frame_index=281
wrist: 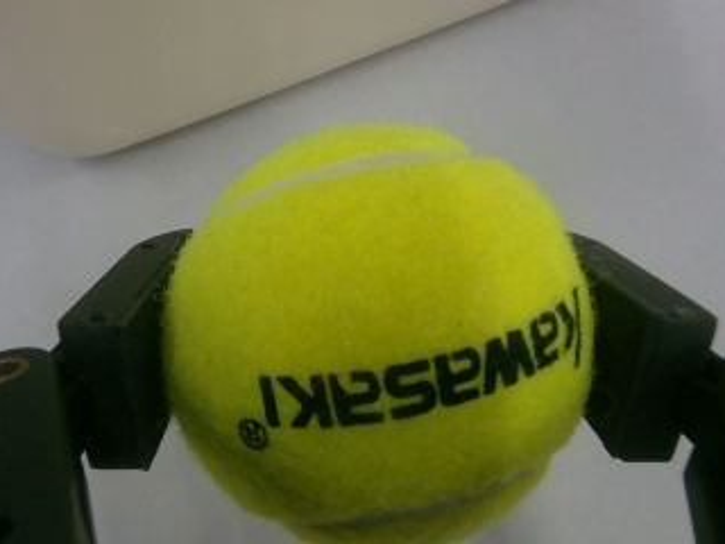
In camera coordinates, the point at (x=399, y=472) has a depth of 6.6 cm.
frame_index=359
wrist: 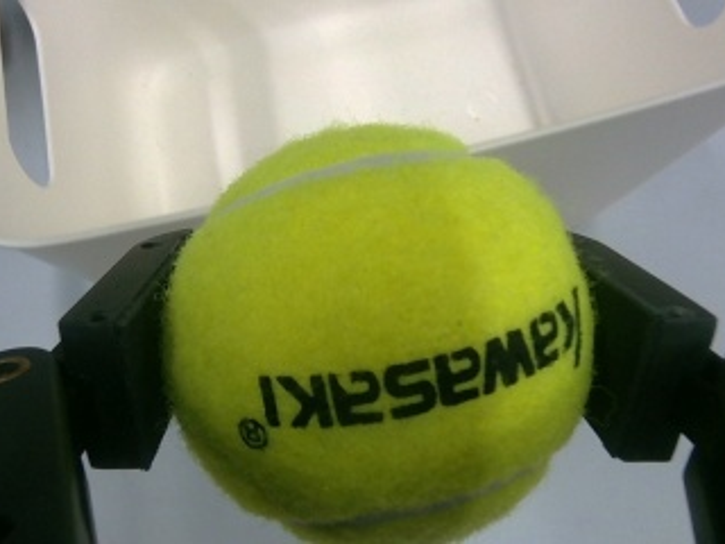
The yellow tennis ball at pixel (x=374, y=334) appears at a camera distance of 6.4 cm.
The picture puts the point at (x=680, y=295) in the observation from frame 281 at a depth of 8.1 cm.
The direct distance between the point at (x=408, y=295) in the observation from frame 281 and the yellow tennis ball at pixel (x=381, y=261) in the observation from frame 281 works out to 0.6 cm.
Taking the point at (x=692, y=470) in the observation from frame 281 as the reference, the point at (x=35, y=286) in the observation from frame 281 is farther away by 8.9 cm.
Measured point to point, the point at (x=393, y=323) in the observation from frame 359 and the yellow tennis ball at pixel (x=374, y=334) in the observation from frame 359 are 0.3 cm apart.
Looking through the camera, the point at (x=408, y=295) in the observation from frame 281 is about 6.4 cm away.
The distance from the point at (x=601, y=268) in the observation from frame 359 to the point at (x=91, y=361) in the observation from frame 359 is 8.6 cm.
